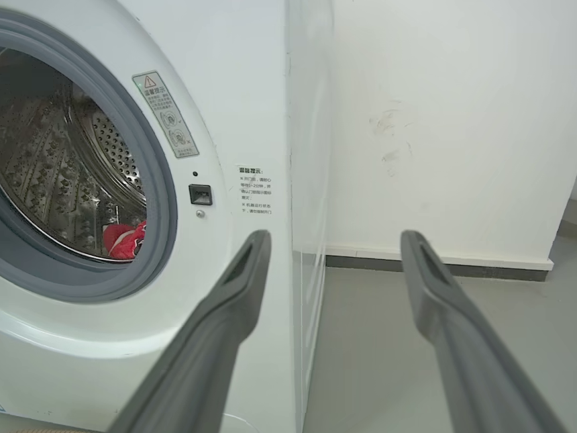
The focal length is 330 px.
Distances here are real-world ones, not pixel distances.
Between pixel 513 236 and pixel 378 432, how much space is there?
2.236ft

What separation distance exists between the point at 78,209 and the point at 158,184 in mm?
456

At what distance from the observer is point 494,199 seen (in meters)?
0.872

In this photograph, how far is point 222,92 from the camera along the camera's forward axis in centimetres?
29.5

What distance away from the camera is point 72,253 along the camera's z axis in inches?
21.89

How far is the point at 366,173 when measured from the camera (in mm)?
925

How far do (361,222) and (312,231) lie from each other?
489 mm

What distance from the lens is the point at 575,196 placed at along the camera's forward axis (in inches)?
51.16

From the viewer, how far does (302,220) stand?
1.361ft

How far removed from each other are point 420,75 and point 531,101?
28.6 centimetres

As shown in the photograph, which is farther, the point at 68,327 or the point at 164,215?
the point at 68,327

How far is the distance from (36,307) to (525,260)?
1149mm

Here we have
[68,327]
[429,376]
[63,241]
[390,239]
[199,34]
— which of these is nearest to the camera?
[199,34]

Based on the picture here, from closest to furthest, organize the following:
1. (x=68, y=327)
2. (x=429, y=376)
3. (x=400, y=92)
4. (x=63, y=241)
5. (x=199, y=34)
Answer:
(x=199, y=34) → (x=68, y=327) → (x=63, y=241) → (x=429, y=376) → (x=400, y=92)

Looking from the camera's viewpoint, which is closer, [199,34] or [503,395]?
[503,395]

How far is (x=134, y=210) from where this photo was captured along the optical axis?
77.0cm

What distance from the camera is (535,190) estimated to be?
83.5 centimetres

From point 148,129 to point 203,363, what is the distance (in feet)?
1.066

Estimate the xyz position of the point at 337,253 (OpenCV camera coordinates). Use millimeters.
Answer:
(154, 116, 1042)

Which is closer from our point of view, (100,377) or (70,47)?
(70,47)

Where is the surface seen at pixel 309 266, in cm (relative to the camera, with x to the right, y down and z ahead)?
(3.4, 8.0, 53.4)

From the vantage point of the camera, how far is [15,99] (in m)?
0.612

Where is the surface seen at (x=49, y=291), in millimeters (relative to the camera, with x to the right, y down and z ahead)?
(-320, 100, 480)
